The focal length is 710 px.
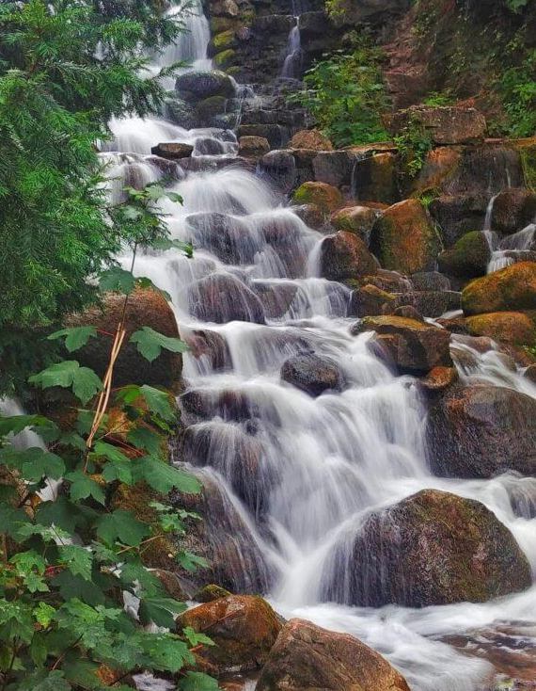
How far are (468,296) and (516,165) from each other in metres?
3.96

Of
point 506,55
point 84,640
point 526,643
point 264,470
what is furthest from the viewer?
point 506,55

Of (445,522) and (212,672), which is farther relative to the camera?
(445,522)

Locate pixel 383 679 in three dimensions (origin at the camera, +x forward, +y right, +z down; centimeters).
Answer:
(346, 56, 163)

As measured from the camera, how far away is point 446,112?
13695 mm

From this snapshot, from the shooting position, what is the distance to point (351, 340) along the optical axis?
348 inches

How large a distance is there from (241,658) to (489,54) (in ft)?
52.1

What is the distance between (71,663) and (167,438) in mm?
3741

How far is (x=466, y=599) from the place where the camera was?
5035 mm

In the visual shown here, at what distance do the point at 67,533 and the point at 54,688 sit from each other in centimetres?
56

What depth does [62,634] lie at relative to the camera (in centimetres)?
257

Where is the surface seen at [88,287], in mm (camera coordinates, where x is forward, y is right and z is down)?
(4223, -1068, -345)

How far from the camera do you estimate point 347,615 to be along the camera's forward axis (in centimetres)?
500

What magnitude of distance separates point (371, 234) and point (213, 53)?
46.4 feet

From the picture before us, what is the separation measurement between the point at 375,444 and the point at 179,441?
207 cm

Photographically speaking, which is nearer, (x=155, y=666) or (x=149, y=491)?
(x=155, y=666)

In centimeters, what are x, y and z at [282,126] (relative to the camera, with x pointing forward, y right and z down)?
(1725, 35, -532)

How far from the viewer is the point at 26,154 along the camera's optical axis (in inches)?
127

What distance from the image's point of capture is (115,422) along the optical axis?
19.0 feet

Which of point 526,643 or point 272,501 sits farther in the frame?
point 272,501

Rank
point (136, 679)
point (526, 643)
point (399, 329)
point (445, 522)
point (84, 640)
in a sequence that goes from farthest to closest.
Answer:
point (399, 329) > point (445, 522) > point (526, 643) > point (136, 679) > point (84, 640)

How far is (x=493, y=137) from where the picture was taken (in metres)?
14.4

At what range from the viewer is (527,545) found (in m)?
5.65
